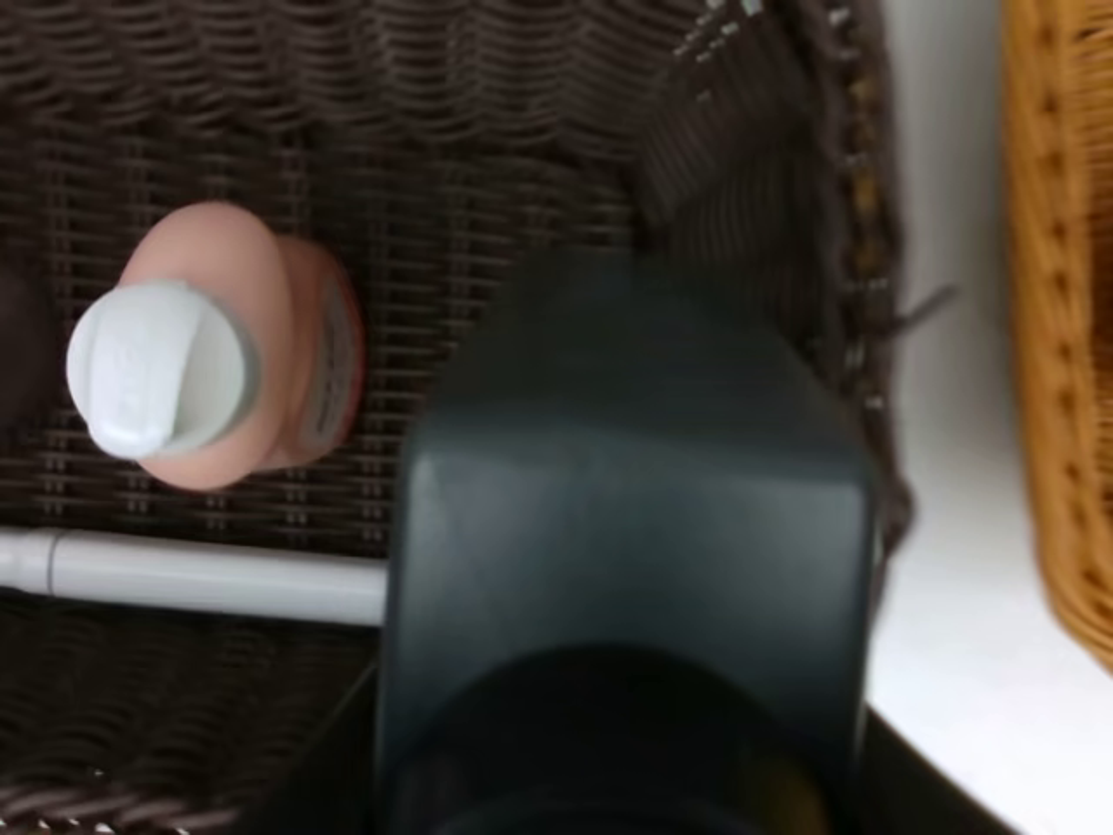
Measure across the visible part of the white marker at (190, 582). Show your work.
Real size: about 1.6 cm
Edge pixels: (188, 609), (195, 543)
Size in the image = sqrt((195 - 188)^2 + (609 - 543)^2) = 66 px
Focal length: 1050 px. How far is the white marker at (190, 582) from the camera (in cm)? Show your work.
Distance = focal length * real size / size in the image = 1050 * 1.6 / 66 = 25.5 cm
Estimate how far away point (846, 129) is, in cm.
19.9
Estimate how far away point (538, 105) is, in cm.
26.7
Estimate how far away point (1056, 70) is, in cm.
22.7
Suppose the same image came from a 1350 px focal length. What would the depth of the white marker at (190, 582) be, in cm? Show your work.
Distance = focal length * real size / size in the image = 1350 * 1.6 / 66 = 32.7 cm
